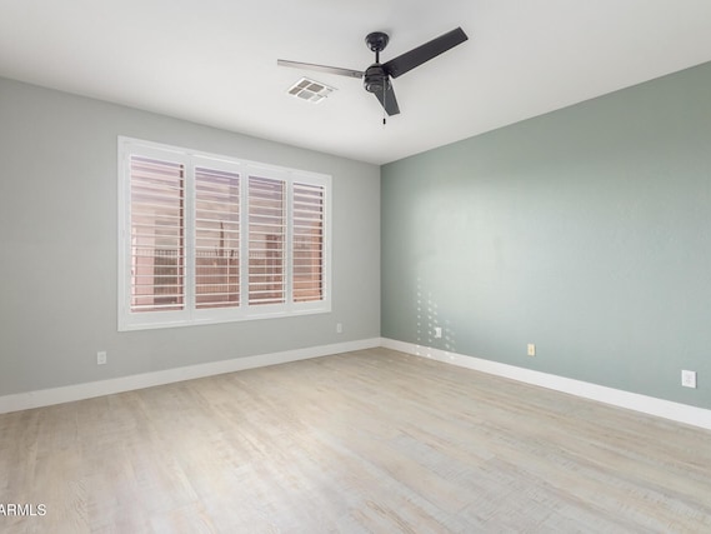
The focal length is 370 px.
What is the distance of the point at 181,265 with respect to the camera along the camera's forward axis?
3.98 metres

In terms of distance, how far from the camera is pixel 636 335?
3198 millimetres

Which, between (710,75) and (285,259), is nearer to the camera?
(710,75)

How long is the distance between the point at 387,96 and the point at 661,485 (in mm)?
2998

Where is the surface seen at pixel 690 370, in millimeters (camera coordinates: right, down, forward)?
(2677, 829, 2918)

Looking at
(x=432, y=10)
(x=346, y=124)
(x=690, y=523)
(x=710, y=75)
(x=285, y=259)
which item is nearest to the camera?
(x=690, y=523)

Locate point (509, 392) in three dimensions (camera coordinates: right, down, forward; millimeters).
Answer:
(1534, 1246, 3650)

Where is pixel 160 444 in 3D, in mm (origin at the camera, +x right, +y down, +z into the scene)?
(-1363, 1241, 2572)

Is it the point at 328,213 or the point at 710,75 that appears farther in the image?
the point at 328,213

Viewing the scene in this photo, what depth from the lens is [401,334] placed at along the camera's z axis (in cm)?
543

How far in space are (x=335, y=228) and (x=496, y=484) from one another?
3844 mm

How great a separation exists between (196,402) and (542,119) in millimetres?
4450

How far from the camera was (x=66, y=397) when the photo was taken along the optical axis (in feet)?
11.0

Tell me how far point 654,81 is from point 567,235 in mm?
1436

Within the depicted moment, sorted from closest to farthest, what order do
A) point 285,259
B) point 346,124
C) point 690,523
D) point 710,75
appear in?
point 690,523
point 710,75
point 346,124
point 285,259

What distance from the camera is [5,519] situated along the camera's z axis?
1806mm

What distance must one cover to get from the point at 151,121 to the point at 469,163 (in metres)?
3.62

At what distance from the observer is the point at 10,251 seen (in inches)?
124

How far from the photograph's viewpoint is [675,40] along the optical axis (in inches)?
101

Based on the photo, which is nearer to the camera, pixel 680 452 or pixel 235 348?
pixel 680 452

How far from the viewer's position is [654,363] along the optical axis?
3.10 m

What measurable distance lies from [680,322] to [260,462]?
340 centimetres

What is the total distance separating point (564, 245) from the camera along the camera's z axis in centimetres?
369
